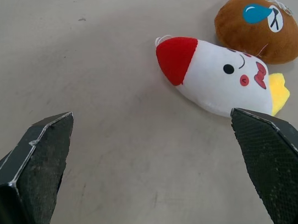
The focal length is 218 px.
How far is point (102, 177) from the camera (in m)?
0.157
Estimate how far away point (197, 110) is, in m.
0.201
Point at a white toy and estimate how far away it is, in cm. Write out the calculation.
Location: (216, 78)
Opposite edges: (157, 61), (271, 96)
Span in the image = √((271 - 157)² + (96 - 61)²) = 119 px
True span ≈ 9.9 cm
Depth = focal length · true span / span in the image = 218 · 9.9 / 119 = 18.1 cm
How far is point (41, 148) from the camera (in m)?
0.069
